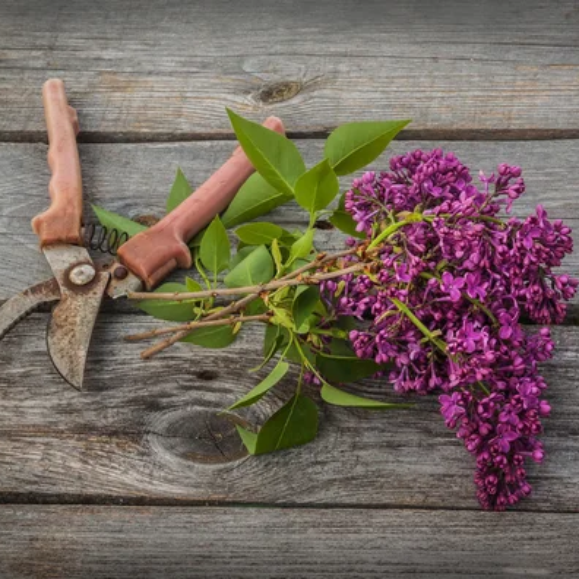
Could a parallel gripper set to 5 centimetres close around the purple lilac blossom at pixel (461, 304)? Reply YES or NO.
NO

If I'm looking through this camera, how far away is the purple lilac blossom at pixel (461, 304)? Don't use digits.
seventy-four centimetres

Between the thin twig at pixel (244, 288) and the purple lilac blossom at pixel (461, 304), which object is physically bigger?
the purple lilac blossom

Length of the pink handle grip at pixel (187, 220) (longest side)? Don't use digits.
twelve centimetres

